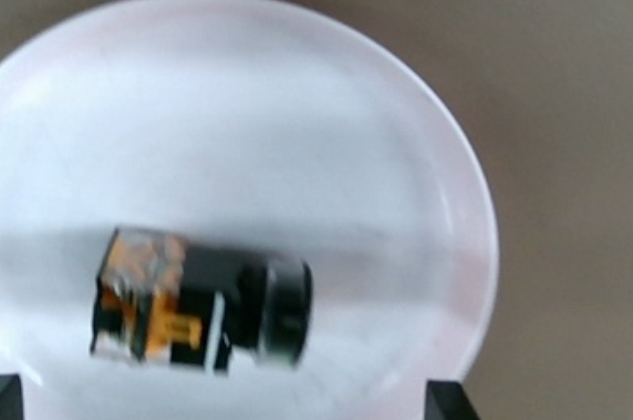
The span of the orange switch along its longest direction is 6.6 cm.
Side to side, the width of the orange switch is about 3.9 cm.
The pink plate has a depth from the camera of 21.4 cm.
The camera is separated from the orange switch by 20.5 cm.
